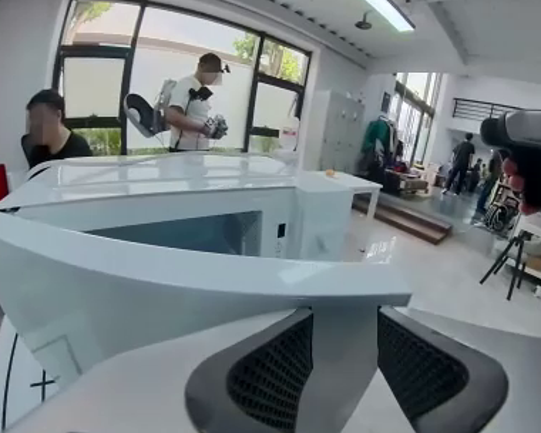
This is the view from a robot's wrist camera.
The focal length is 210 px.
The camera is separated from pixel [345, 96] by 3.07 metres.
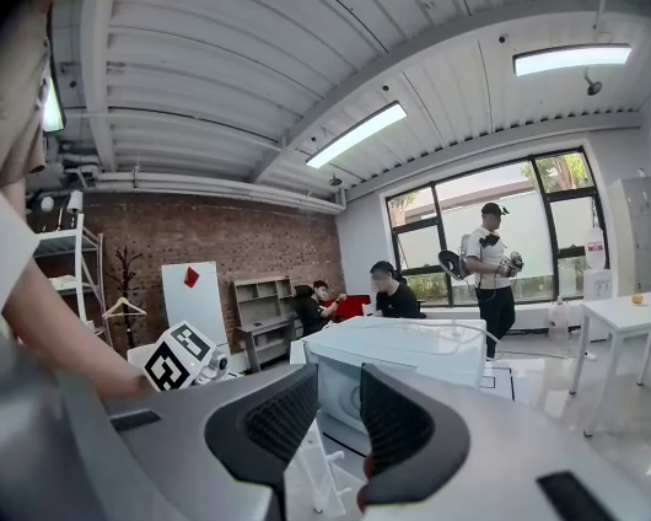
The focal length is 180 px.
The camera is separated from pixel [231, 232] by 2.61 metres.
